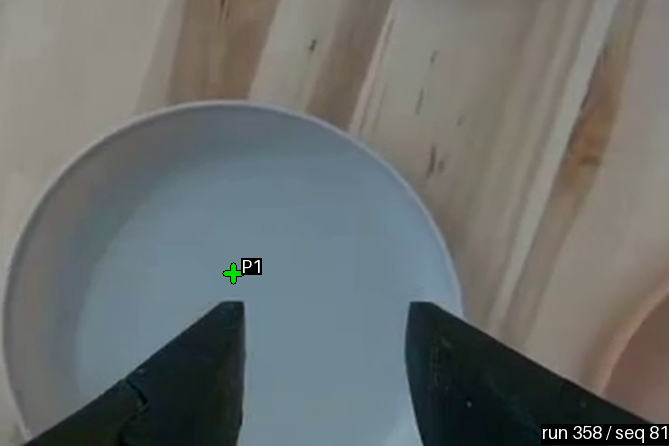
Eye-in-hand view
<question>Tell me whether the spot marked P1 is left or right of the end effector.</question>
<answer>left</answer>
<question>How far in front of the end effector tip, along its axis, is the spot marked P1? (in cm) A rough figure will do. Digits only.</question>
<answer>15</answer>
